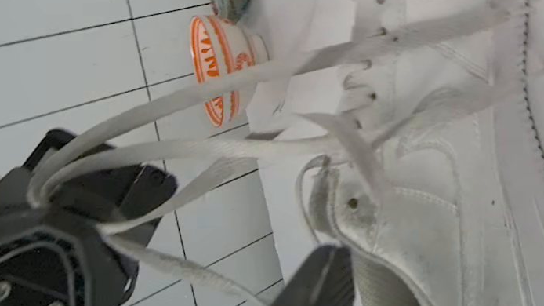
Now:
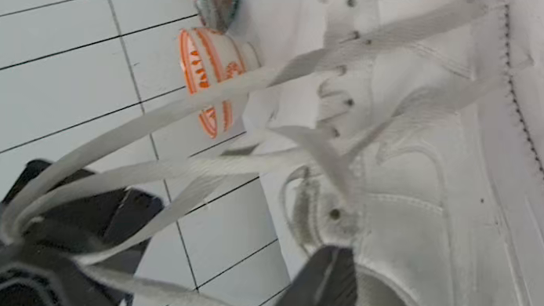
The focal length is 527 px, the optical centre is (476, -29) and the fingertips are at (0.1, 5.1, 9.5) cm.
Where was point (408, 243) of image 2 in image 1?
[421, 237]
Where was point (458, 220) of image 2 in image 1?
[470, 218]
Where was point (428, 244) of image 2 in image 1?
[441, 239]
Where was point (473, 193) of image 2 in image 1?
[485, 194]
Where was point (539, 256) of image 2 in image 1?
out of view
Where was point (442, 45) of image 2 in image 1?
[464, 47]
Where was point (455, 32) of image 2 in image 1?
[478, 36]
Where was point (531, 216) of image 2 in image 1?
[538, 222]
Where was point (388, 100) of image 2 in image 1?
[409, 97]
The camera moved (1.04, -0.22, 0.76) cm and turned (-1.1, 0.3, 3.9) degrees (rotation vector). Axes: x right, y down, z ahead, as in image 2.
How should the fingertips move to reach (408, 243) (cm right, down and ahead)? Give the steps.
Match in image 1: (421, 237)
Lens distortion: small
With the camera's turn undone = (421, 237) rotated by (1.1, -0.3, -3.9) degrees = (436, 228)
Shift in x = 436 − 408 = 28 px
Pixels from centre = 436 − 476 = -40 px
Depth = (focal length × move right − pixels from centre × move ahead) / shift = (527 × 1.04 − (-40) × 0.76) / 28 = (548.08 − (-30.4)) / 28 = 578.48 / 28 = 20.7 cm
Right of the camera ≈ -2.7 cm
Down from the camera ≈ 9.9 cm
From the fingertips = (right, down, depth) − fingertips = (-2.7, 9.9, 20.7) − (0.1, 5.1, 9.5) = (-2.8, 4.8, 11.2) cm
Is that point where the fingertips would close? no
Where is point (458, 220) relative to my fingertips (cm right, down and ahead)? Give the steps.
Match in image 1: (470, 218)
Lens distortion: small, but non-square pixels can throw off triangulation
Estimated depth ≈ 21.9 cm
Right of the camera ≈ -0.7 cm
Down from the camera ≈ 9.6 cm
From the fingertips = (right, down, depth) − fingertips = (-0.7, 9.6, 21.9) − (0.1, 5.1, 9.5) = (-0.8, 4.5, 12.4) cm
Is that point where the fingertips would close? no
